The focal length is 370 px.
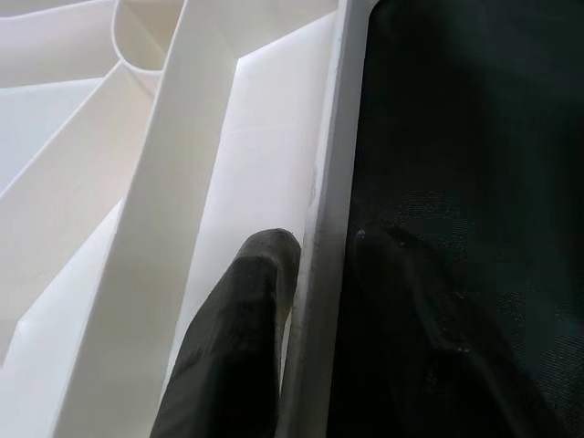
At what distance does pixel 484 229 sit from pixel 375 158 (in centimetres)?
3.7

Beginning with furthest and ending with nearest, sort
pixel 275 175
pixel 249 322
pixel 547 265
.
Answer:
pixel 275 175 → pixel 547 265 → pixel 249 322

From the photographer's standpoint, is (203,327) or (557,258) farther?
(557,258)

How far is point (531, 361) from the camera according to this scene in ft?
0.259

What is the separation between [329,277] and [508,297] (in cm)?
4.1

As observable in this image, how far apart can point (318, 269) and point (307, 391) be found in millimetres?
25

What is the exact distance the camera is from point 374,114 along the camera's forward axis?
0.388 ft

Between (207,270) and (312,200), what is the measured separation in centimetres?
4.4

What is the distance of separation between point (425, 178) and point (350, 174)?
0.076 feet

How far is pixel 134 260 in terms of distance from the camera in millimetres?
108

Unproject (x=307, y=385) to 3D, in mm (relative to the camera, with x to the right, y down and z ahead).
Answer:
(3, 34, 75)

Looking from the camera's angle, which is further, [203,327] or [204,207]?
[204,207]

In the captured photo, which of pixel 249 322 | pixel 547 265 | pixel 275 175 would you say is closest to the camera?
pixel 249 322

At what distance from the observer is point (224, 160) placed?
12.9cm

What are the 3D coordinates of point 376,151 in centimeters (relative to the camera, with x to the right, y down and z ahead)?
(2.5, -2.1, 11.2)

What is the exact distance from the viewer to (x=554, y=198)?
9.3cm

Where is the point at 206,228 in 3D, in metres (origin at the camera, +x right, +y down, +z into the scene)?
(-0.028, 0.003, 0.117)

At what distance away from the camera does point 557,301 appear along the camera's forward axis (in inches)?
3.27

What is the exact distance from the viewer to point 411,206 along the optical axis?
3.93 inches

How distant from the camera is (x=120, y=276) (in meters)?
0.102

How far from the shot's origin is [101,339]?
0.094m

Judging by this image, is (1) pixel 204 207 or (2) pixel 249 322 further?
(1) pixel 204 207
